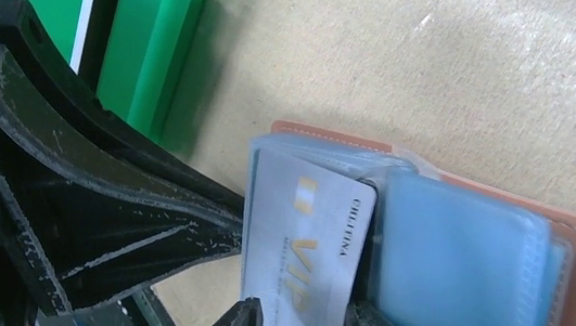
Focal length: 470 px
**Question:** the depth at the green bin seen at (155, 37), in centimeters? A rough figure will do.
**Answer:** Around 22 centimeters.

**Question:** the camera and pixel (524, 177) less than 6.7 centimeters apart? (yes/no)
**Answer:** No.

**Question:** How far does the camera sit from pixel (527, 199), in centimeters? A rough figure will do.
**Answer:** Around 13 centimeters.

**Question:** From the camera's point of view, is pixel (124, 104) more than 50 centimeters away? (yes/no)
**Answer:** No.

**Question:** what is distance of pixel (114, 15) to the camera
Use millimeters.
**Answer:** Around 217 millimeters.

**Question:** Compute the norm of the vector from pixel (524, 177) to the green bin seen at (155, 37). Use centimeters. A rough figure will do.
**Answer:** Around 16 centimeters.

